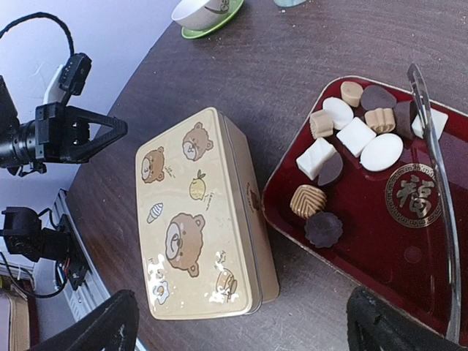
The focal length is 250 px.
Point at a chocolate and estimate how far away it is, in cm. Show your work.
Location: (324, 228)
Endpoints: (310, 242), (336, 216)
Size in the image = √((336 − 310)² + (242 − 216)²) = 37 px
True size ≈ 2.8 cm
Distance from the camera = focal length × true size ÷ size in the image = 250 × 2.8 ÷ 37 = 18.9 cm
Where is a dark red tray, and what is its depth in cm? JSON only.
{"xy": [397, 259], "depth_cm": 15.9}
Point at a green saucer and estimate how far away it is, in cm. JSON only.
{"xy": [186, 34], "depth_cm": 43.6}
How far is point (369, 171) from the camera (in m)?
0.196
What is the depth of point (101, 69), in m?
0.519
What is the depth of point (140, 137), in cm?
40.9
